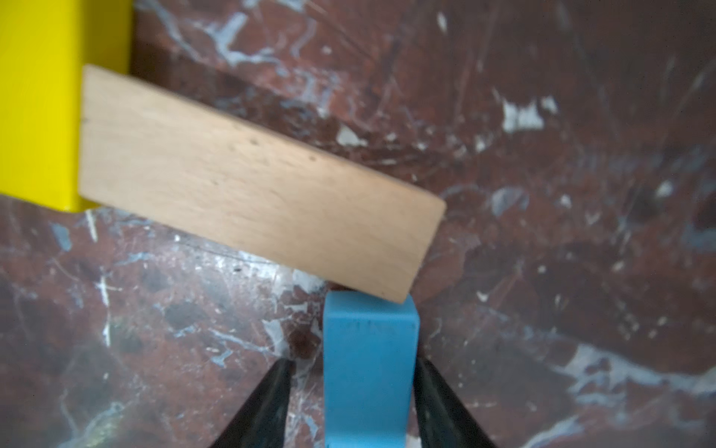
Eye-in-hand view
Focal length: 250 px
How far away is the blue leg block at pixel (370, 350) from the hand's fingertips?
The gap is 0.023 m.
